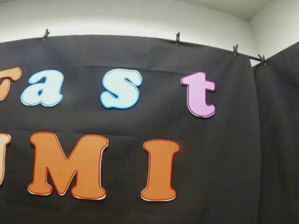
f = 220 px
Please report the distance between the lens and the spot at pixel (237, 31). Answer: 190.2 cm
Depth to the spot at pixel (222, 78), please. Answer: 122.6 cm
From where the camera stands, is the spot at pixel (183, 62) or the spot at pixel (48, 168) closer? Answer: the spot at pixel (48, 168)
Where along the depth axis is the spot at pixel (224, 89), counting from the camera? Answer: 118.8 cm
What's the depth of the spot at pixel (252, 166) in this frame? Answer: 100.7 cm
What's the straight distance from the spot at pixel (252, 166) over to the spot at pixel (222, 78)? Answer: 61.8 cm
